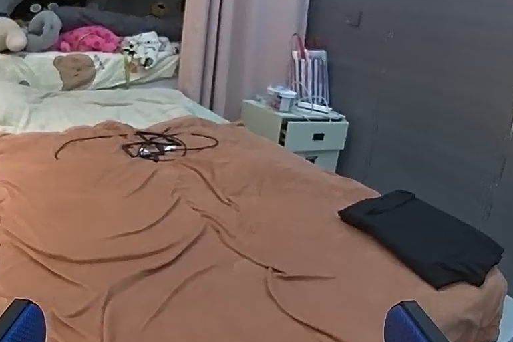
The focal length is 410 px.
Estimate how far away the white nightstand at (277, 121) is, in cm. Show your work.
Real span ≈ 53.1 cm
Endpoints: (242, 109), (343, 145)
Apparent span = √((343 − 242)² + (145 − 109)²) = 107 px
Depth = focal length × real span / apparent span = 410 × 53.1 / 107 = 203.5 cm
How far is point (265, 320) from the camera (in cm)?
49.6
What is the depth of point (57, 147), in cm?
100.7
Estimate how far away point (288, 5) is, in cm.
197.0
